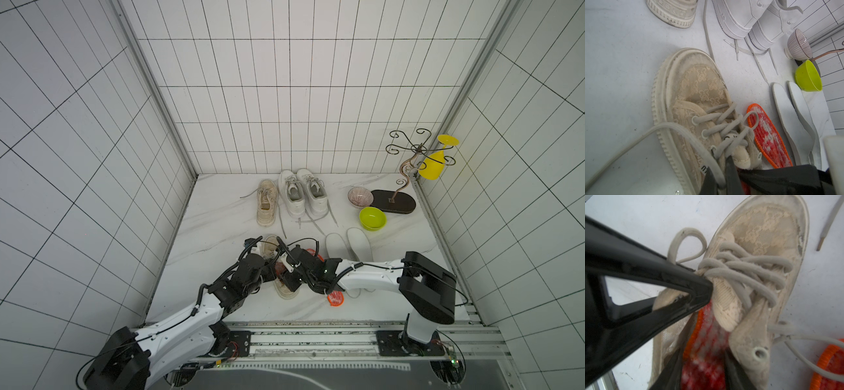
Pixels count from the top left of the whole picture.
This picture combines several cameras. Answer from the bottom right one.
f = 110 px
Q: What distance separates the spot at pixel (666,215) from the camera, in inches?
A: 8.0 inches
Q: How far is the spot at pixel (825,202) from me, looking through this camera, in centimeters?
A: 17.1 centimeters
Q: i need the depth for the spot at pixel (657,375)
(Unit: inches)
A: 2.7 inches
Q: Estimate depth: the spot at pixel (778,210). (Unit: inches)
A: 4.0 inches
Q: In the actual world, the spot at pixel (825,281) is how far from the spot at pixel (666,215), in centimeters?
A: 26.6 centimeters
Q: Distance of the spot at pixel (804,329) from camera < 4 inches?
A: No
